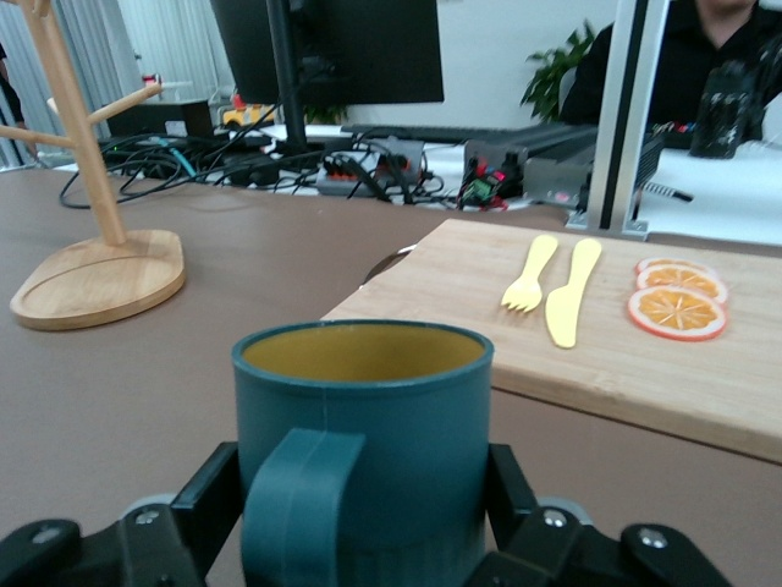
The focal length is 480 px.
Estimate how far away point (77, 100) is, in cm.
44.7
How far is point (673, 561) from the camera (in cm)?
9.3
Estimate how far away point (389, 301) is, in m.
0.351
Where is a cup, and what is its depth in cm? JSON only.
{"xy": [362, 415], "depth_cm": 11.0}
